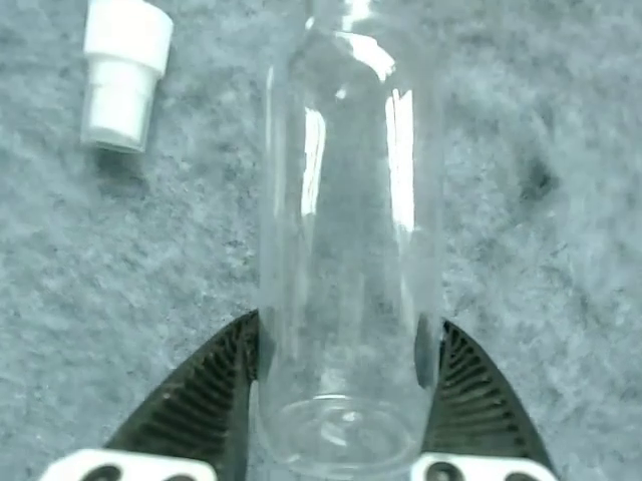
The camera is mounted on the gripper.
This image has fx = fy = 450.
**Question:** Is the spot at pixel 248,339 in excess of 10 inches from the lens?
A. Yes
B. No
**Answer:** B.

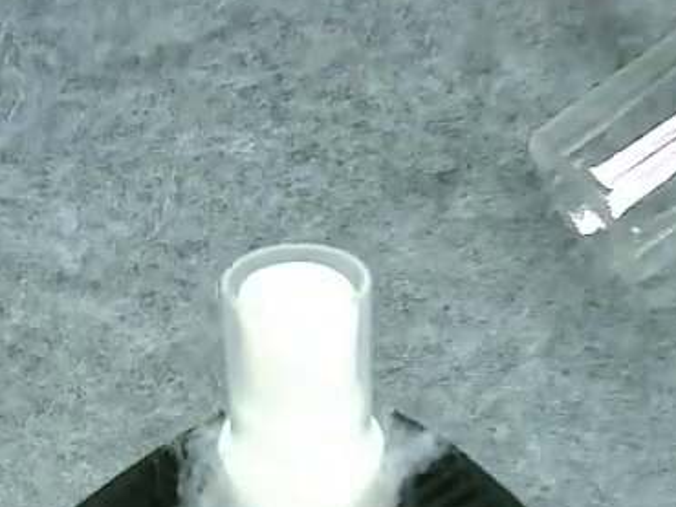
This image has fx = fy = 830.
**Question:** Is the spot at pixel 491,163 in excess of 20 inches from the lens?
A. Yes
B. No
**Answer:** B.

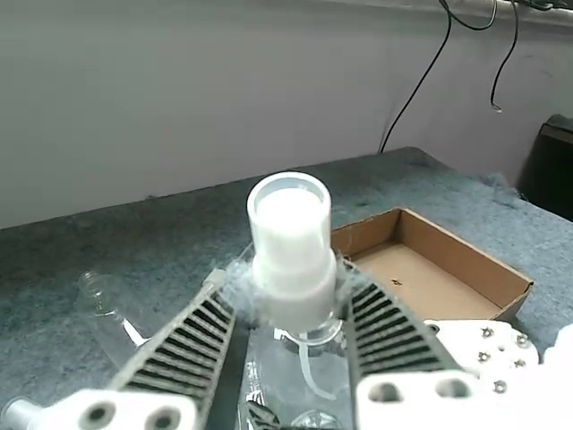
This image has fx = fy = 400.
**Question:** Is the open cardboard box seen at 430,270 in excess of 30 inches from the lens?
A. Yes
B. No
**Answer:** B.

